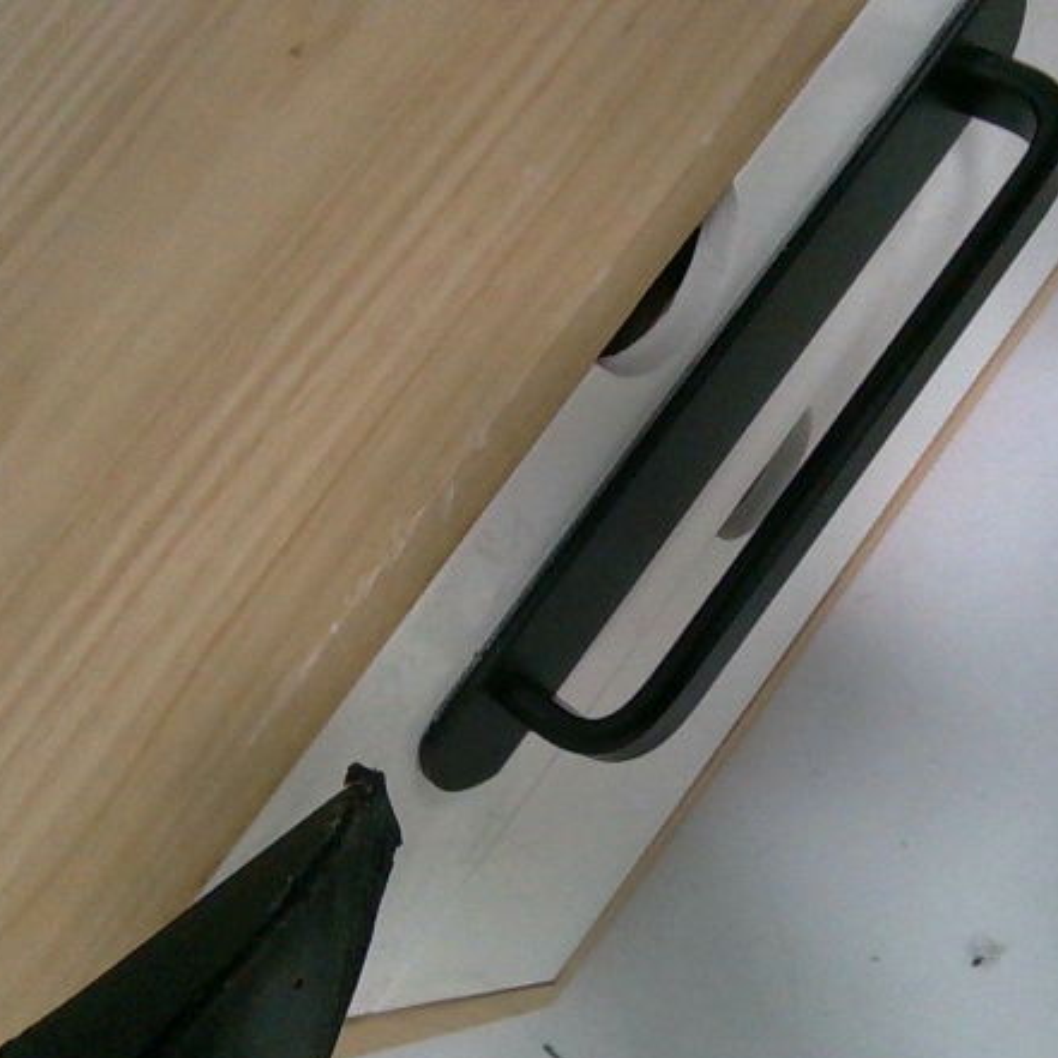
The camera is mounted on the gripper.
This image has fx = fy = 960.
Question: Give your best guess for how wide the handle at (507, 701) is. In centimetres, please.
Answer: 3.8 centimetres

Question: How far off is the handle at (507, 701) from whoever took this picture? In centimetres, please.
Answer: 18.4 centimetres

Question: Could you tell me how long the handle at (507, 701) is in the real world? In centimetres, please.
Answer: 16.6 centimetres

